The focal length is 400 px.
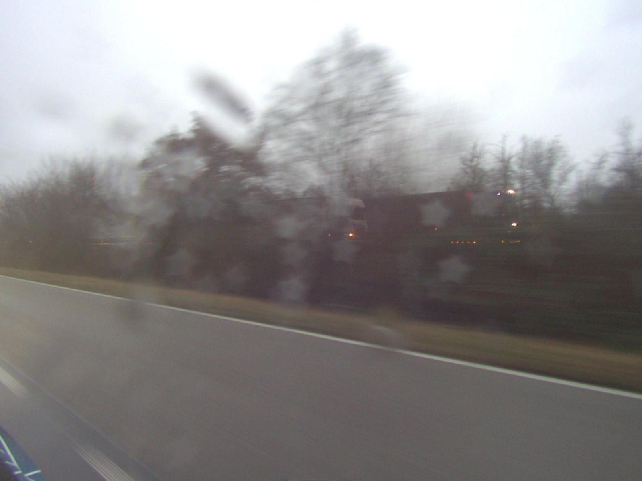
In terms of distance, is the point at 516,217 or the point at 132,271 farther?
the point at 132,271

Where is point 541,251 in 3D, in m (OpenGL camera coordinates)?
(5.00, -0.25, -9.09)

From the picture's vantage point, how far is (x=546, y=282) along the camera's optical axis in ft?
26.7

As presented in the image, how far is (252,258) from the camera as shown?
14.8m

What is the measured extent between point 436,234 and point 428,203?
2.76 metres

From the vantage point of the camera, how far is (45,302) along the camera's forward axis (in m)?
11.0

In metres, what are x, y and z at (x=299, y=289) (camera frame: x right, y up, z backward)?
(-0.80, -1.71, -14.50)

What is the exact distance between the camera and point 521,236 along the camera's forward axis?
951 centimetres

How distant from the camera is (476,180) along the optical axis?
10.6 m

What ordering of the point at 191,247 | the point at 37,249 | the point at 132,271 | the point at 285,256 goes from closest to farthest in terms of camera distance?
1. the point at 285,256
2. the point at 191,247
3. the point at 132,271
4. the point at 37,249

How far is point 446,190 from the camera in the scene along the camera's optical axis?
456 inches

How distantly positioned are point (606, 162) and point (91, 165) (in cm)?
3181

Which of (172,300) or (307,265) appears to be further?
(307,265)

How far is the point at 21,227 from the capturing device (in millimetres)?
36774

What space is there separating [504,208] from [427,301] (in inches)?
121

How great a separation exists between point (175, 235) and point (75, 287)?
18.1ft

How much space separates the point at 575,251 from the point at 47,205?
37.7m

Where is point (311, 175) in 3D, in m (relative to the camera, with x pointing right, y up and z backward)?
(-0.43, 2.93, -18.53)

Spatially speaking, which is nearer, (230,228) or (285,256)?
(285,256)

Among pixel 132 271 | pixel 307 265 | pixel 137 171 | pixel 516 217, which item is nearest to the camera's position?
pixel 516 217

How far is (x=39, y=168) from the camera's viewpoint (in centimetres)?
3342

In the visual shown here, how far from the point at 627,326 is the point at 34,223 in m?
42.2

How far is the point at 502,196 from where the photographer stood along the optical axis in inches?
405
